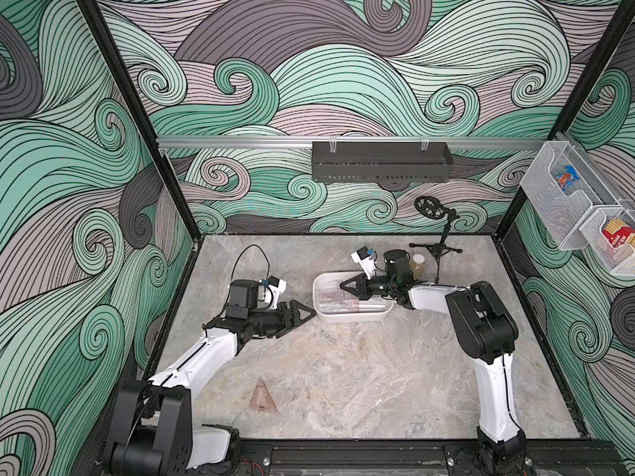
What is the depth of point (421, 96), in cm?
88.2
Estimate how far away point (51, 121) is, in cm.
64.1
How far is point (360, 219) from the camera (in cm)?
122.5
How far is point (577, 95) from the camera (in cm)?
85.8
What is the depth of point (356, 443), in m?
0.781
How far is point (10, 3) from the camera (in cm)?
56.2
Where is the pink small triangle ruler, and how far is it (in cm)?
(262, 399), 84.6 cm
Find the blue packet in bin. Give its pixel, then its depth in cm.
(565, 181), 85.7 cm
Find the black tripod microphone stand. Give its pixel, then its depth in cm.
(433, 208), 98.0 cm
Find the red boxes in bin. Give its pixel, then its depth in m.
(617, 232), 0.677 m
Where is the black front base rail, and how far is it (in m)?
(563, 455), 0.766 m
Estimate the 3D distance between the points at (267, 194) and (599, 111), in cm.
99.0
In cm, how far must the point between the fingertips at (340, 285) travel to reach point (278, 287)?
23.6
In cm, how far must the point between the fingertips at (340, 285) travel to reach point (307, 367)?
25.8
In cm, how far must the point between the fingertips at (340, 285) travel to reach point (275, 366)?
30.1
